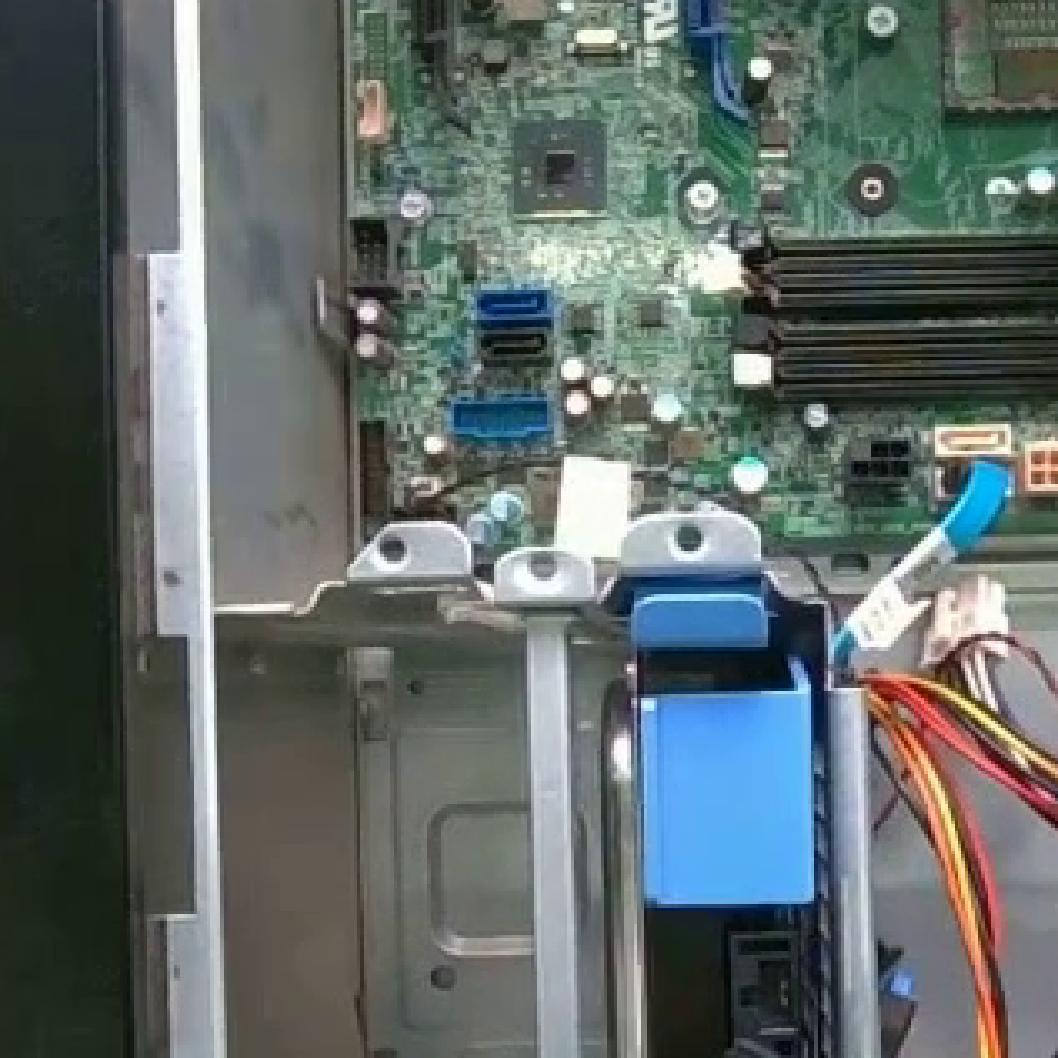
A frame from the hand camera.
Is the blue plastic latch at pixel (725,759) most distant from the right or left edge of the photo? left
If the robot turned its wrist camera as little as possible so that the green motherboard at pixel (769,51) just slipped out of view, would it turn left or right? left
Which side of the image, left or right, is farther from the blue plastic latch at pixel (725,759)? left
If the camera had to face the green motherboard at pixel (769,51) squarely, which way would it rotate, left or right? right
